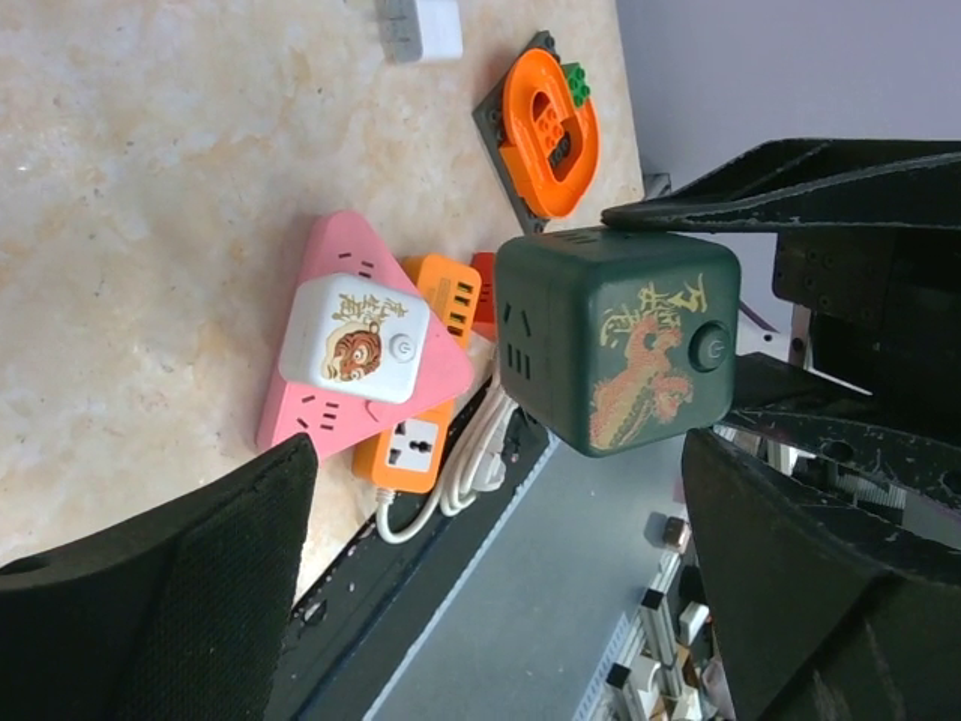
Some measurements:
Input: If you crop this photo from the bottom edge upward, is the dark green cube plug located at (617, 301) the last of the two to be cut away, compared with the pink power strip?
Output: yes
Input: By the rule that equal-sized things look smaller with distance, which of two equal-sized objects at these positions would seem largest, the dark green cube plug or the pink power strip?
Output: the dark green cube plug
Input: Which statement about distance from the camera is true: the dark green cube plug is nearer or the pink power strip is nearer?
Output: the dark green cube plug is nearer
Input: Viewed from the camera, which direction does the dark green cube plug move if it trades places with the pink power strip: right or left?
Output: left
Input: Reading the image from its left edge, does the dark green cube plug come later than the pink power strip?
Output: yes
